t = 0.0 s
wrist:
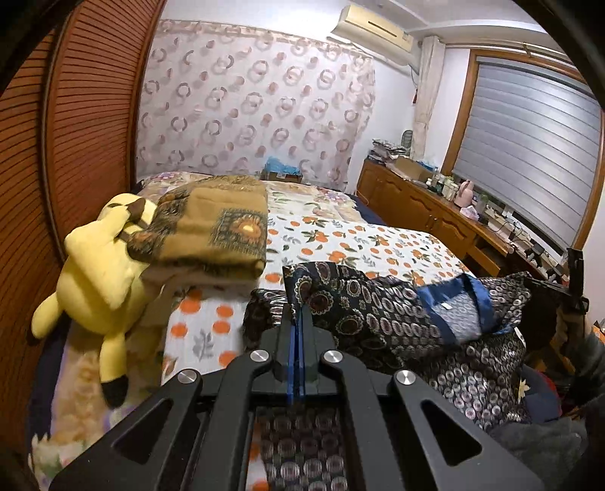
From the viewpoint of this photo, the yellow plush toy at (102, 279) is 31.2 cm away.
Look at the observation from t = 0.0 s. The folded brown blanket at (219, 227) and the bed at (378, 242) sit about 34.6 cm from each other.
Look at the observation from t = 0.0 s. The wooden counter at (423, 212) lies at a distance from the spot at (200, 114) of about 199.2 cm.
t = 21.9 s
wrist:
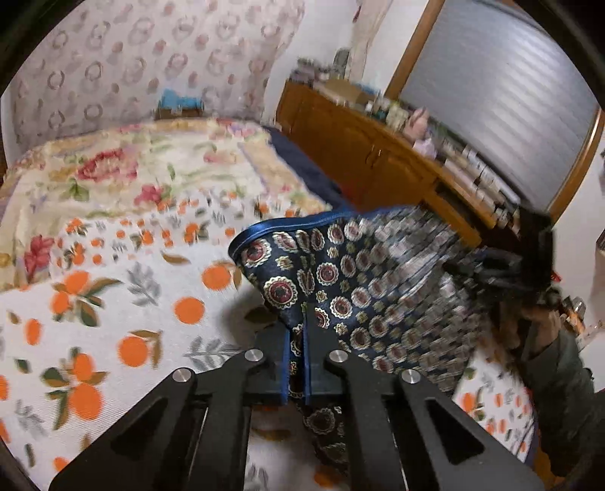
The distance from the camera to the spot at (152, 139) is 75.1 cm.
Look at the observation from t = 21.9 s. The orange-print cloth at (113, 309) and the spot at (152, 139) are 94.0 cm apart.
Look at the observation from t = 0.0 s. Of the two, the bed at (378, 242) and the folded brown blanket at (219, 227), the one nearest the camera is the folded brown blanket.
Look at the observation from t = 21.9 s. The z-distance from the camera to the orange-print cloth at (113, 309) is 12.0 cm.
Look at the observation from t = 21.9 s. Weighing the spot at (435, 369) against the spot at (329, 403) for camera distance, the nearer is the spot at (329, 403).
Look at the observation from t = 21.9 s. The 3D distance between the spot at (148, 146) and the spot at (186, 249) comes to 83.9 cm.
